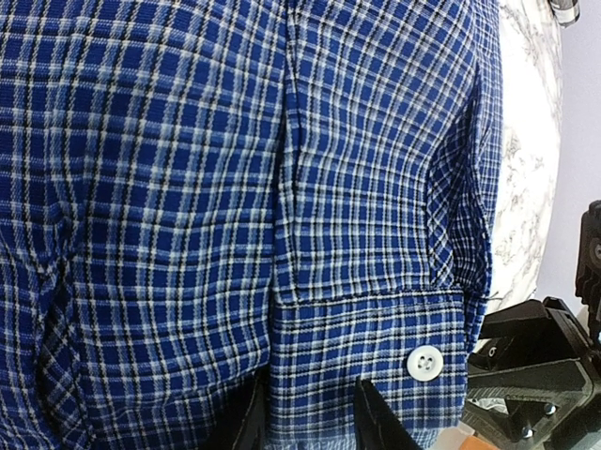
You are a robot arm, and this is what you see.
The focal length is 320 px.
Query: Assuming camera axes x forward, y left, z up, what's the position vector of the white button with respect to the gripper fingertips, in inches?
Result: (0.1, -1.5, 0.4)
